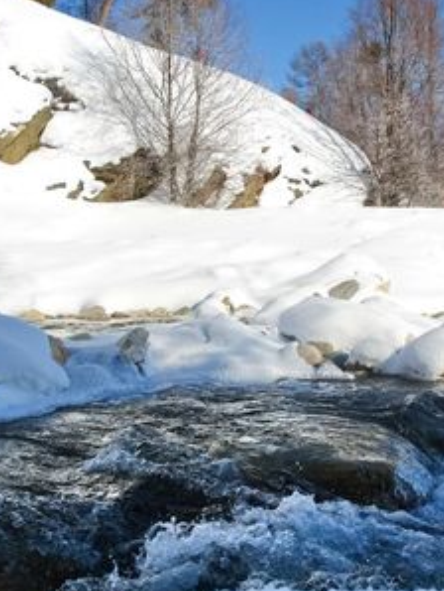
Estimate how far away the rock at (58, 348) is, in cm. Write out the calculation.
Endpoints: (52, 335), (61, 365)
Real span ~ 28.5 cm
Apparent span = sqrt((61 - 52)**2 + (365 - 335)**2) = 31 px
Focal length ~ 810 px
Depth = focal length * real span / apparent span = 810 * 28.5 / 31 = 744.7 cm
